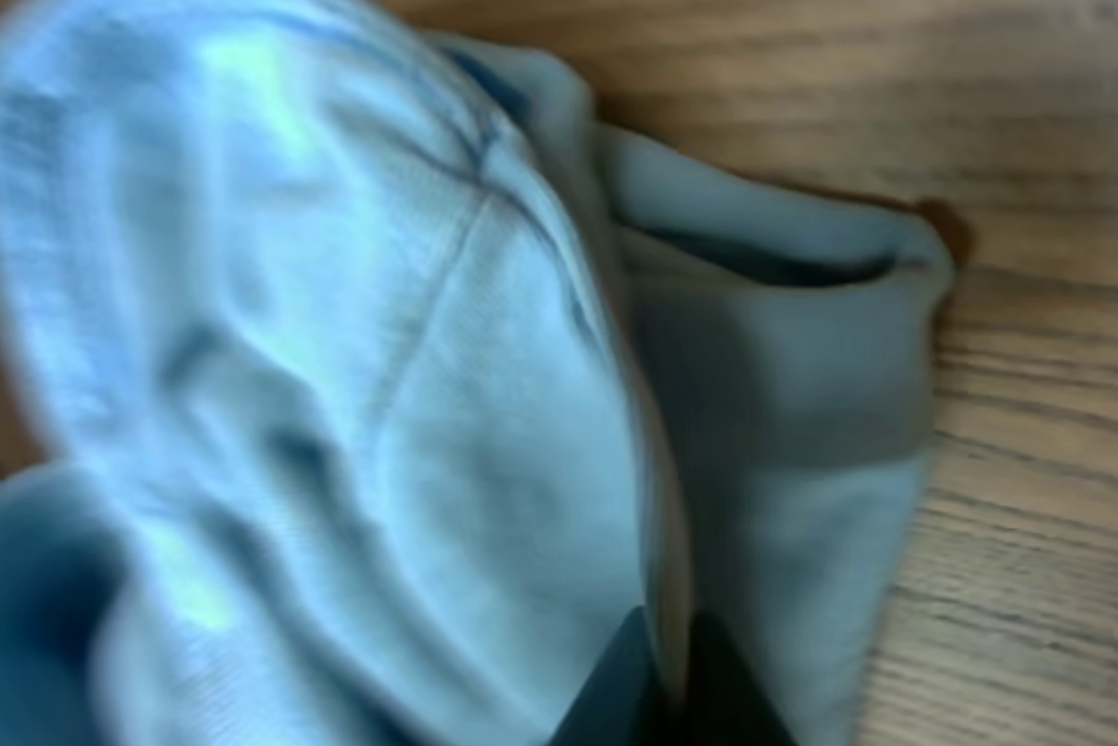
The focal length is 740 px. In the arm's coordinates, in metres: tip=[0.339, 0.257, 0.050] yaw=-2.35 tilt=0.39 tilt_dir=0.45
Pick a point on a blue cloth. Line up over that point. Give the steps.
Blue cloth: at (475, 373)
Where the gripper would land: (763, 495)
Error right in the picture: about -0.056 m
Error up in the picture: about 0.019 m
Picture right, in the arm's axes = (cos(yaw), sin(yaw)) = (cos(-2.35), sin(-2.35)) = (-0.703, -0.711)
Picture up, in the arm's axes = (-sin(yaw), cos(yaw)) = (0.711, -0.703)
Move = error right * picture right + error up * picture up = -0.056 * (-0.703, -0.711) + 0.019 * (0.711, -0.703) = (0.053, 0.026) m
Goal = tip + move = (0.339, 0.257) + (0.053, 0.026) = (0.392, 0.283) m
Length of the move = sqrt(0.053^2 + 0.026^2) = 0.059 m
Lined up before the move (within 0.02 m)? 0.059 >= 0.02, so no
